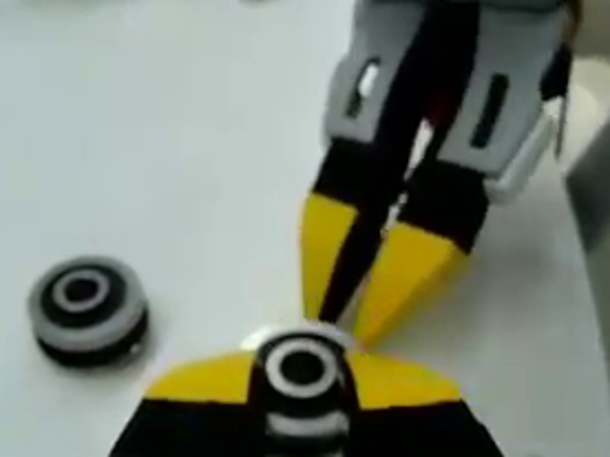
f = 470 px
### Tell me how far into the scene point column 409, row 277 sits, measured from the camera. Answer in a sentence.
It's 0.134 m away.

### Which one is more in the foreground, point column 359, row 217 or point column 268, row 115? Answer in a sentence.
Point column 359, row 217 is closer to the camera.

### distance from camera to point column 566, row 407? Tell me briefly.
0.137 m or so.

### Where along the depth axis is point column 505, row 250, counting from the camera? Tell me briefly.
Maybe 0.200 m.

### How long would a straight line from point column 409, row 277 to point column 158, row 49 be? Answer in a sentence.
I'd say 0.358 m.

